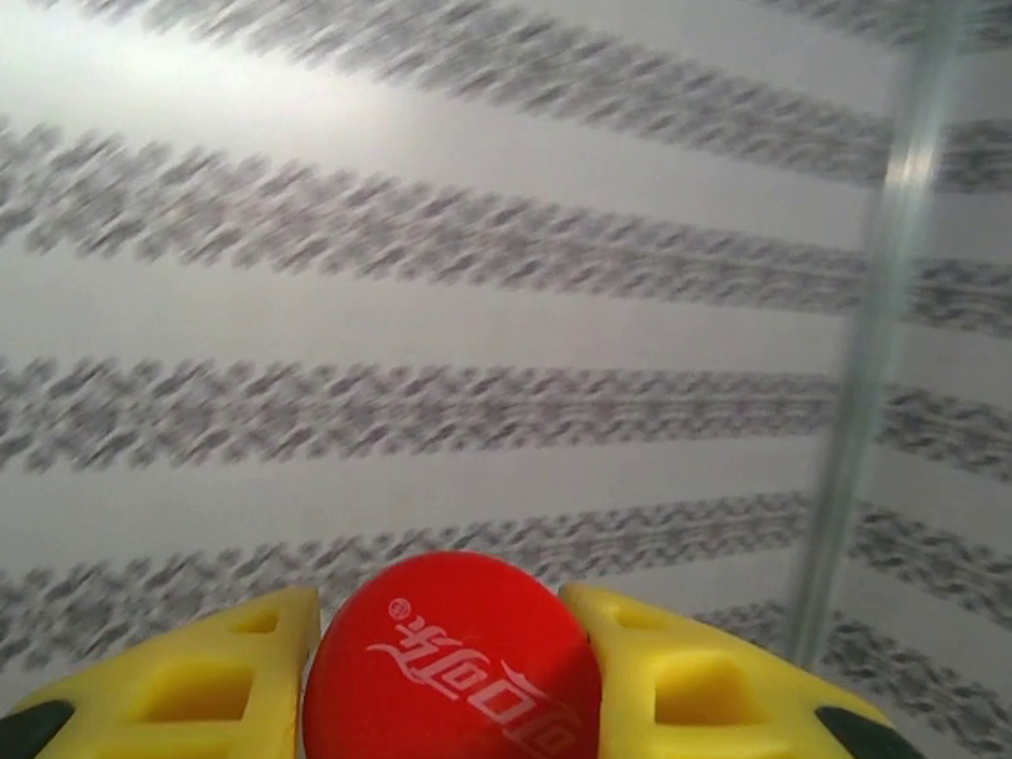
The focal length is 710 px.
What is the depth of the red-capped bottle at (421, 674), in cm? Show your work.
Real size: about 3.1 cm
Edge pixels: (309, 674), (599, 674)
Apparent size = 599 - 309 = 290 px
Depth = focal length * real size / apparent size = 710 * 3.1 / 290 = 7.6 cm
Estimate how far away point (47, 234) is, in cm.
40.9
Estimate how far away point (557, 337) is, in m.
0.598
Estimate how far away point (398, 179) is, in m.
0.504
